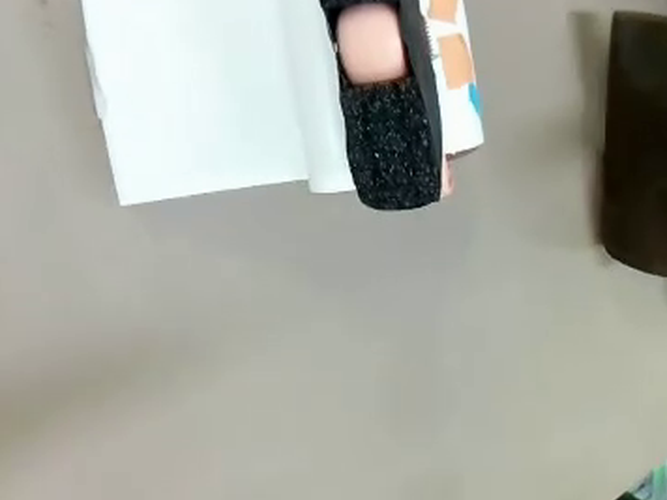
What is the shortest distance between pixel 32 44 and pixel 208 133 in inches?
3.27

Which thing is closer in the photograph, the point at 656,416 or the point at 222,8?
the point at 222,8

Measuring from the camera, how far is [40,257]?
0.26 meters

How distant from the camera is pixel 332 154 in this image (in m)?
0.23

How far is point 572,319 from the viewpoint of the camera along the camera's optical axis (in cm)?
43.8

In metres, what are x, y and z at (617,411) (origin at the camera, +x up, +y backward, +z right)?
(-0.122, -0.485, 0.220)

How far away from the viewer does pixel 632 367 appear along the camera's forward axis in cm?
48.6

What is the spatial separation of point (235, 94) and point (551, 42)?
0.23 m

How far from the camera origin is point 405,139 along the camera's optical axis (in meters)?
0.16

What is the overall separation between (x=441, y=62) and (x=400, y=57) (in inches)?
4.83

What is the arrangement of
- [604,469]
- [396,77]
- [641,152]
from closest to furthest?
1. [396,77]
2. [641,152]
3. [604,469]

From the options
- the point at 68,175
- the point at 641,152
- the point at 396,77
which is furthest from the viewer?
the point at 641,152

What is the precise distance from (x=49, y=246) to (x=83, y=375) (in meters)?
0.06

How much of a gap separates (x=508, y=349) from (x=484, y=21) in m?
0.20

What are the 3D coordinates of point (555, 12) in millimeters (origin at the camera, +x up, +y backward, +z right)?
(150, -390, 134)

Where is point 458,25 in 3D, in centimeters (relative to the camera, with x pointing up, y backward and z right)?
(9.9, -28.2, 5.3)

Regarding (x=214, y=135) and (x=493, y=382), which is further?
(x=493, y=382)

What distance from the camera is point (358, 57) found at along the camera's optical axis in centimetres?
16.1

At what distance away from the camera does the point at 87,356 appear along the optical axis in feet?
0.91

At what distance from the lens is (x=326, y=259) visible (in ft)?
1.09

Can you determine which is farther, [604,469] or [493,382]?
[604,469]

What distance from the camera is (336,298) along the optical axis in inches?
13.29

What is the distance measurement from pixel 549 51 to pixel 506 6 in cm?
4.3
